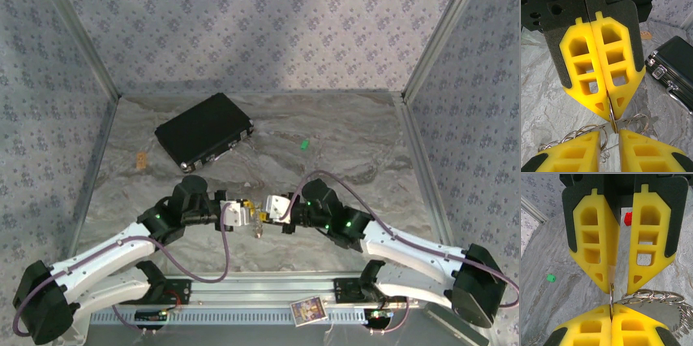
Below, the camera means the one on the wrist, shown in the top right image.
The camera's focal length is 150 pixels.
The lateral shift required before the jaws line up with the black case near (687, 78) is 20 centimetres right.
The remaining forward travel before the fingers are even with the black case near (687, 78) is 27 centimetres.
